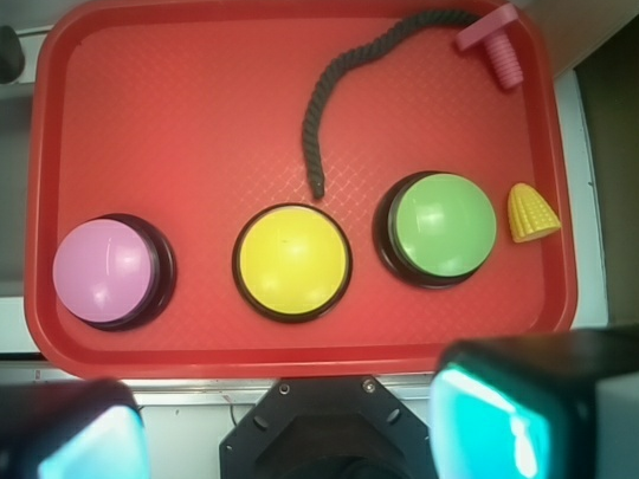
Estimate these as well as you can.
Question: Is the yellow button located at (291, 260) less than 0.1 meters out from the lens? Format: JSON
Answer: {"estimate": false}

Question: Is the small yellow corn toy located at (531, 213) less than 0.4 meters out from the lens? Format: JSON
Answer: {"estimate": true}

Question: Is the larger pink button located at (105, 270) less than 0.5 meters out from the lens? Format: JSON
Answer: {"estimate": true}

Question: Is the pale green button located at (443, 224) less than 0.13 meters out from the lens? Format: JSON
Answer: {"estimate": false}

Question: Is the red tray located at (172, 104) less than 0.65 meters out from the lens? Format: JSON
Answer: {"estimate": true}

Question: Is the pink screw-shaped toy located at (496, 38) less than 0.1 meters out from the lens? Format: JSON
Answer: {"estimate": false}

